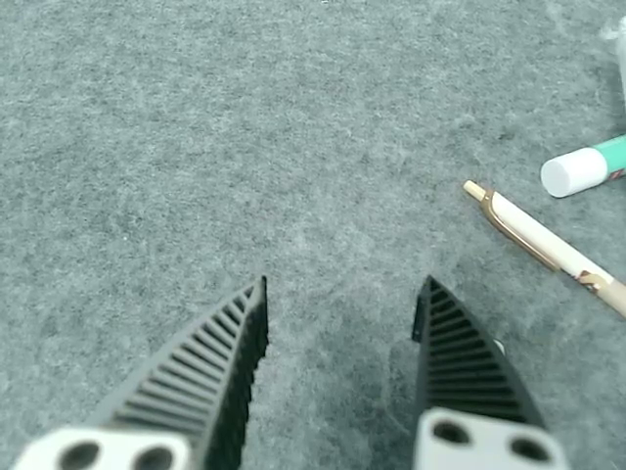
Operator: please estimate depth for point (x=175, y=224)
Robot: 0.23 m
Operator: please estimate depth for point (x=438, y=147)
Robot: 0.25 m
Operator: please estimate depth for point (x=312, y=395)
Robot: 0.19 m
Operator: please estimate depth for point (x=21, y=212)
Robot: 0.23 m
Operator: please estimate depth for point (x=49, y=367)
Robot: 0.20 m
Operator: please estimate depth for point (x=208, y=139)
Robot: 0.26 m
